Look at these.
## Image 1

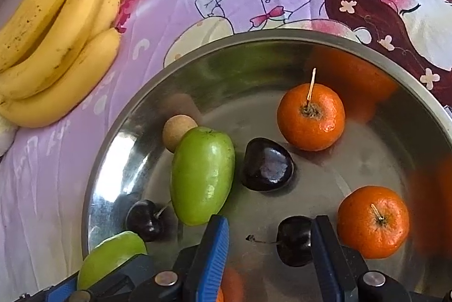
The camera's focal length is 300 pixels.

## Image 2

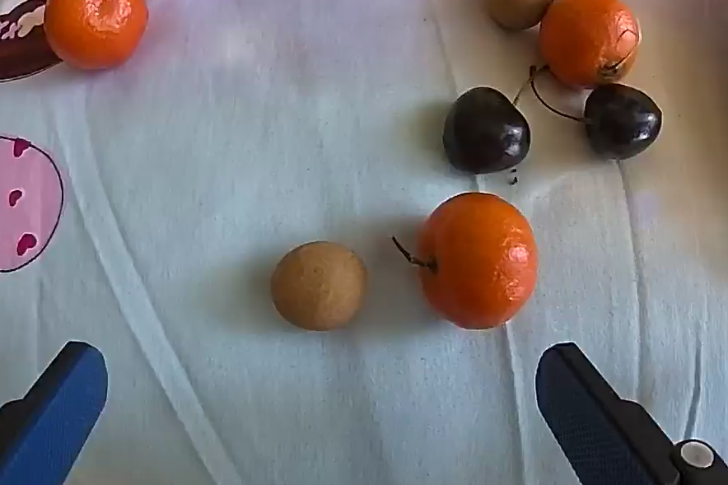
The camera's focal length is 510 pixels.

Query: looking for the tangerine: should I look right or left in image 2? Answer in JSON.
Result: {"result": "left"}
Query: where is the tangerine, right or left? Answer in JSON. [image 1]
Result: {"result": "right"}
